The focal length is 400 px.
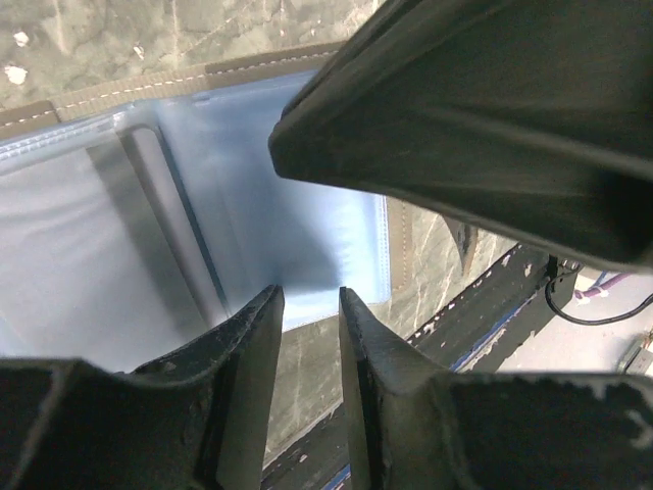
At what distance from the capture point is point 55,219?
0.363 ft

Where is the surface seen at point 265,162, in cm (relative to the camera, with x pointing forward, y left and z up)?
(13.2, 2.0, 2.8)

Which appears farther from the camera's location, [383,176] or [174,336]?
[174,336]

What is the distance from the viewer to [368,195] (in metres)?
0.142

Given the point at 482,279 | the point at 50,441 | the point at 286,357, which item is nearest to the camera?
the point at 50,441

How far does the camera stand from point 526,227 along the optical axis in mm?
77

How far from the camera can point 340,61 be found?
0.081 m

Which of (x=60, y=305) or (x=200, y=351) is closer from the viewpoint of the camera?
(x=200, y=351)

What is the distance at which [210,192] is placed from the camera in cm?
13.5

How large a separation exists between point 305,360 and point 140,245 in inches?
4.12

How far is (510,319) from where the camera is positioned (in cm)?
31.9

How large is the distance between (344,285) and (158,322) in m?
0.070

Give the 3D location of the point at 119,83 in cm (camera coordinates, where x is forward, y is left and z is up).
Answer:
(11.3, 5.9, 4.7)

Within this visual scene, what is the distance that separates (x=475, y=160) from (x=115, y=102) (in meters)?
0.100

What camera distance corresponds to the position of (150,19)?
11.2cm

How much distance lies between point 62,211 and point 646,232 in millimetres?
137

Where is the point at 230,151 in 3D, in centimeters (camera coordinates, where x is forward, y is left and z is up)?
(13.0, 3.1, 3.1)

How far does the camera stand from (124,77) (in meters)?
0.113

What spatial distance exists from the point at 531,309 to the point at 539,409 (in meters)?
0.343

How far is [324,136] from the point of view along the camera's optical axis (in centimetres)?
8.2

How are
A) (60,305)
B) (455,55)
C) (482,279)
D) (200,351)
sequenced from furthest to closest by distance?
(482,279) → (60,305) → (200,351) → (455,55)

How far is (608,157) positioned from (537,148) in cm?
1.0
